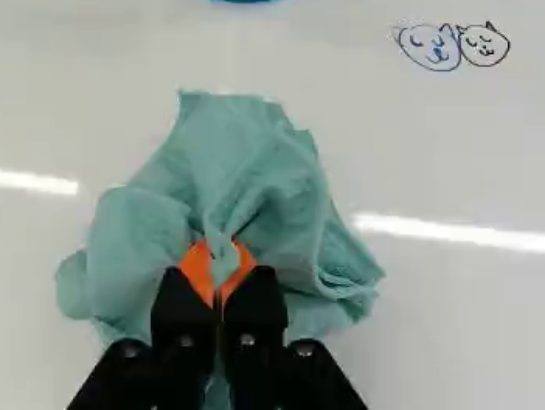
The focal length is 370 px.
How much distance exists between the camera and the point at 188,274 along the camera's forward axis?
0.449ft

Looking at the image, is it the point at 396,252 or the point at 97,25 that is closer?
the point at 396,252

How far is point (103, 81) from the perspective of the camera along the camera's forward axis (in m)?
0.30

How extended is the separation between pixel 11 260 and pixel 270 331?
199mm

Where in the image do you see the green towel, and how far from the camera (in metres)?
(238, 171), 0.159 metres

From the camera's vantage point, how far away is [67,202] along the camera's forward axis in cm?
25.2

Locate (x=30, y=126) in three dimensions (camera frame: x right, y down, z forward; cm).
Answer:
(-19.7, -6.4, 27.4)

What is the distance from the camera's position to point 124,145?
28.0 centimetres

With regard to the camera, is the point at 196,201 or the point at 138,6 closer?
the point at 196,201

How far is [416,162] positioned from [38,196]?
291 mm

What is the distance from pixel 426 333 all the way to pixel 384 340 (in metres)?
0.03

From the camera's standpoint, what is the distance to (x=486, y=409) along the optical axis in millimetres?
239

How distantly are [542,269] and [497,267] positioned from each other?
0.103ft

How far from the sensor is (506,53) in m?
0.38

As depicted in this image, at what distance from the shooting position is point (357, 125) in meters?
0.32

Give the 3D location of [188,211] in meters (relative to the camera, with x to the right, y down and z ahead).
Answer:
(-0.036, 0.003, 0.156)

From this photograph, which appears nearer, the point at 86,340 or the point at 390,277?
the point at 86,340

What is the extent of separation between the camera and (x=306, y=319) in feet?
0.59
